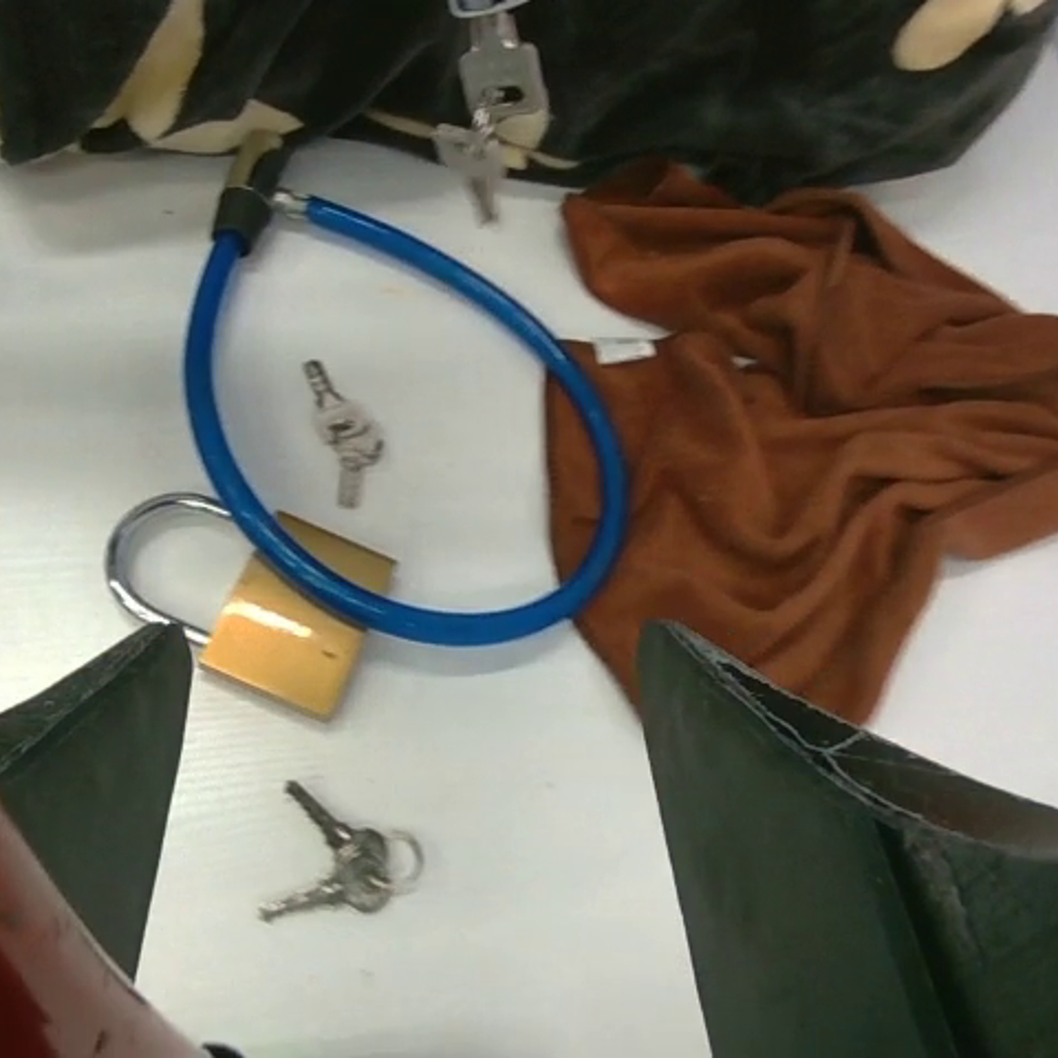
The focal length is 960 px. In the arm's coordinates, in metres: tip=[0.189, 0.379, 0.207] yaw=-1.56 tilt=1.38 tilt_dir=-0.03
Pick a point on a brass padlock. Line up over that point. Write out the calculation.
Brass padlock: at (281, 644)
Spot straight below the gripper: (297, 849)
Error right in the image ≈ -0.012 m
Error up in the image ≈ 0.066 m
Image right, in the arm's axes = (cos(yaw), sin(yaw)) = (cos(-1.56), sin(-1.56)) = (0.011, -1.000)
Image up, in the arm's axes = (-sin(yaw), cos(yaw)) = (1.000, 0.011)
Move = error right · image right + error up · image up = -0.012 · (0.011, -1.000) + 0.066 · (1.000, 0.011) = (0.066, 0.013) m
Goal = tip + move = (0.189, 0.379) + (0.066, 0.013) = (0.255, 0.392) m
Length of the move = √(0.066² + 0.013²) = 0.067 m
Already lined up (within 0.02 m)? 0.067 ≥ 0.02, so no
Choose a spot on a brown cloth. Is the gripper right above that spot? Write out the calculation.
Brown cloth: at (878, 424)
Spot straight below the gripper: (297, 849)
Error right in the image ≈ 0.251 m
Error up in the image ≈ 0.193 m
Image right, in the arm's axes = (cos(yaw), sin(yaw)) = (cos(-1.56), sin(-1.56)) = (0.011, -1.000)
Image up, in the arm's axes = (-sin(yaw), cos(yaw)) = (1.000, 0.011)
Move = error right · image right + error up · image up = 0.251 · (0.011, -1.000) + 0.193 · (1.000, 0.011) = (0.196, -0.249) m
Goal = tip + move = (0.189, 0.379) + (0.196, -0.249) = (0.385, 0.130) m
Length of the move = √(0.196² + (-0.249)²) = 0.317 m
Lined up (within 0.02 m)? 0.317 ≥ 0.02, so no
